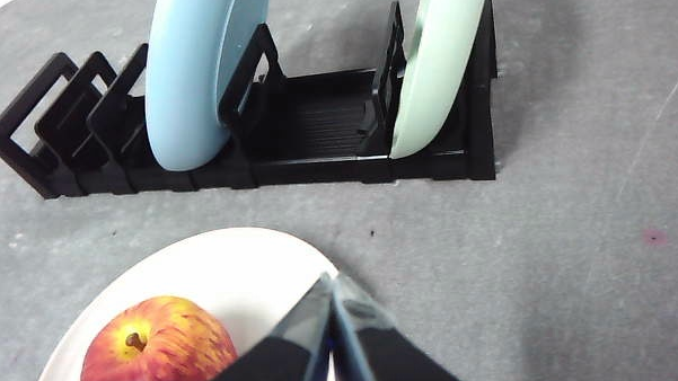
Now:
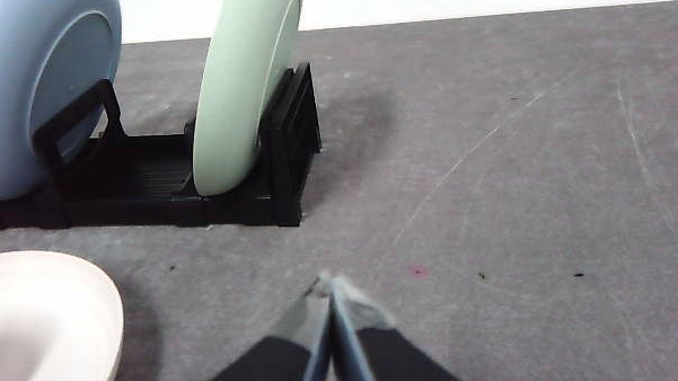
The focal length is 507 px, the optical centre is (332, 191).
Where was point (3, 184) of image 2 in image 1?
[199, 158]
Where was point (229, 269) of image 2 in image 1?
[432, 235]
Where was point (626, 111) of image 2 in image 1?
out of view
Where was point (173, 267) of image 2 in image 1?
[372, 232]
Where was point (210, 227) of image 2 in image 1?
[397, 182]
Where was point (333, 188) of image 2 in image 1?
[526, 127]
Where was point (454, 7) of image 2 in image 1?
out of view
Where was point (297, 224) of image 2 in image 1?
[493, 178]
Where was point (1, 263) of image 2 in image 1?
[218, 239]
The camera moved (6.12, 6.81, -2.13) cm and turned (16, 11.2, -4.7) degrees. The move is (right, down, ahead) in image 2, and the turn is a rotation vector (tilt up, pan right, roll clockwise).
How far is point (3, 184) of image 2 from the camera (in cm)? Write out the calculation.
In image 1: (199, 158)
Lens distortion: small
Without the rotation = (199, 158) rotated by (-16, -11.2, 4.7) degrees = (79, 288)
Parallax in y = 288 - 184 = 104 px
Pixels from centre = 288 - 191 = 97 px
Depth = (focal length * move down - pixels from centre * move ahead) / parallax = (507 * 6.81 - 97 * (-2.13)) / 104 = (3452.67 - (-206.61)) / 104 = 3659.28 / 104 = 35.2 cm
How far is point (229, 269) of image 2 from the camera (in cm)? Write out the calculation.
In image 1: (432, 235)
Lens distortion: small
Without the rotation = (432, 235) rotated by (-16, -11.2, 4.7) degrees = (324, 388)
Parallax in y = 388 - 269 = 119 px
Pixels from centre = 388 - 191 = 197 px
Depth = (focal length * move down - pixels from centre * move ahead) / parallax = (507 * 6.81 - 197 * (-2.13)) / 119 = (3452.67 - (-419.61)) / 119 = 3872.28 / 119 = 32.5 cm
